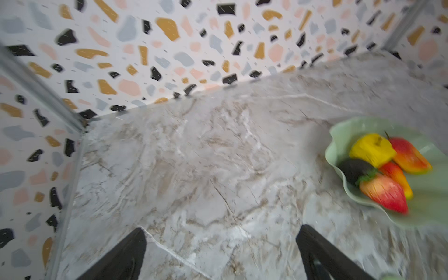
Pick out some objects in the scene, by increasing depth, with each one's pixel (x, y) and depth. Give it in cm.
red strawberry: [380, 188], 27.2 cm
dark avocado: [352, 169], 32.6 cm
red yellow fruit: [390, 169], 33.0 cm

